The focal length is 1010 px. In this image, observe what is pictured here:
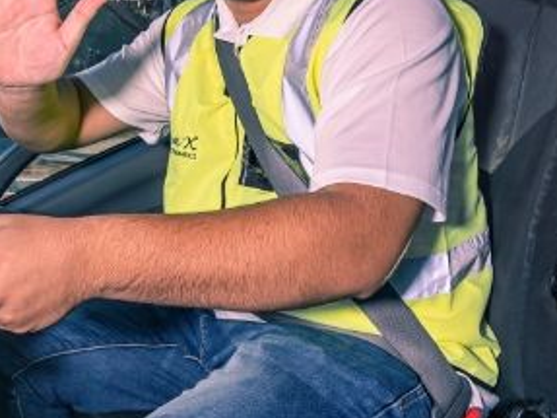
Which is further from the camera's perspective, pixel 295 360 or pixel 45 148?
pixel 45 148

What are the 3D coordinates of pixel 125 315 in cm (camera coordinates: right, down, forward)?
(-29, 20, 186)

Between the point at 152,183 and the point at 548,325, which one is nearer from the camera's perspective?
the point at 548,325

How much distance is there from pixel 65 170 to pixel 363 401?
3.91 ft

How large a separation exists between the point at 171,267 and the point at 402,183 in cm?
35

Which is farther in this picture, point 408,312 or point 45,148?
point 45,148

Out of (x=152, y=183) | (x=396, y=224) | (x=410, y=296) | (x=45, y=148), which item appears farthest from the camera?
(x=152, y=183)

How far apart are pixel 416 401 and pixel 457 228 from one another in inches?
12.3

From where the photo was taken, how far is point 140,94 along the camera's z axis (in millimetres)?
2083

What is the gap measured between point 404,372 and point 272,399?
22 centimetres

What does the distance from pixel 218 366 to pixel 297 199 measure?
0.54 metres

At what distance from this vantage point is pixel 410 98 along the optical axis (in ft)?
4.69

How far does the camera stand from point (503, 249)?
1748 mm

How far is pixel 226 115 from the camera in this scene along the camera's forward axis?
5.89ft

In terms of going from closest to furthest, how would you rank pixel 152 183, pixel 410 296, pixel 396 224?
pixel 396 224 → pixel 410 296 → pixel 152 183

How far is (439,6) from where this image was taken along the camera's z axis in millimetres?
1559

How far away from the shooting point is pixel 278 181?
161 centimetres

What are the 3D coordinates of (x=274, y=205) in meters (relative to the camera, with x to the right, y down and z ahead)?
(-0.01, -0.01, 1.27)

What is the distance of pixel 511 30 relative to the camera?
1.85 meters

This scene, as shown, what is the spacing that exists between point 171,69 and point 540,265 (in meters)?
0.83

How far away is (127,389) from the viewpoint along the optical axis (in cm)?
178

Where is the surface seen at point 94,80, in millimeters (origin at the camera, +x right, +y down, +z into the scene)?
(-394, -273, 2103)

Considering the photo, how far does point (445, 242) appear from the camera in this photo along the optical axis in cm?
164
